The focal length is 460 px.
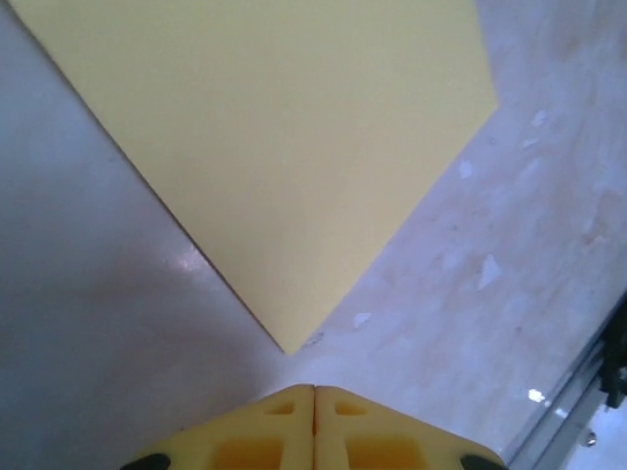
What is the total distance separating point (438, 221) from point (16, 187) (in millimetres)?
103

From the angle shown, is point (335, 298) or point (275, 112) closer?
point (275, 112)

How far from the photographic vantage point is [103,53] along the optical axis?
6.6 centimetres

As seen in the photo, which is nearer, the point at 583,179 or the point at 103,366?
the point at 103,366

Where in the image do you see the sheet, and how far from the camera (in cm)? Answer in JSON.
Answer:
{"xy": [284, 112], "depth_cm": 8.9}

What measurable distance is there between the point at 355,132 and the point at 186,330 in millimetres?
56

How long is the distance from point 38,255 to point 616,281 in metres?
0.297

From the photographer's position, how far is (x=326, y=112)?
96 millimetres

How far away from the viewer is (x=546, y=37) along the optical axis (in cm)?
15.1

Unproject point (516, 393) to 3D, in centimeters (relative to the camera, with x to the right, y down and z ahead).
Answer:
(9.0, 7.0, 19.9)

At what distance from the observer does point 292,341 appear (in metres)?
0.103

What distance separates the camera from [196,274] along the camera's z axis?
0.084 m

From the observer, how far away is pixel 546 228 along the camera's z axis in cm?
18.3

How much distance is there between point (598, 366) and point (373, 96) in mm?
266

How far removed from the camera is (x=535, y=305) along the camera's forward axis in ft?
0.629

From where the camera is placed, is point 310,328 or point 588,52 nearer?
point 310,328

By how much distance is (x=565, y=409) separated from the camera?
25.1 centimetres

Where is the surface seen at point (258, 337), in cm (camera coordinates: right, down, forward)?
(-1.2, 2.2, 9.6)
